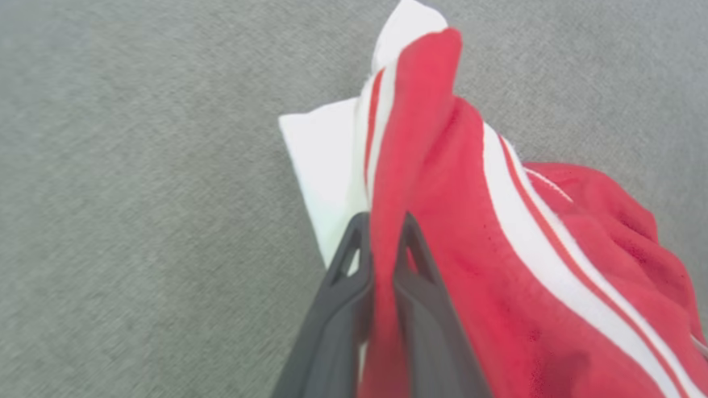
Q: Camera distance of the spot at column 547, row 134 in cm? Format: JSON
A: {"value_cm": 21.8}
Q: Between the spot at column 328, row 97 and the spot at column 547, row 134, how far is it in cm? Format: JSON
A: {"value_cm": 12.6}
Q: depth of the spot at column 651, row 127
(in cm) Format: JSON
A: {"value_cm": 23.5}
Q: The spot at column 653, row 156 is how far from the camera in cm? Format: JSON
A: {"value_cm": 22.9}
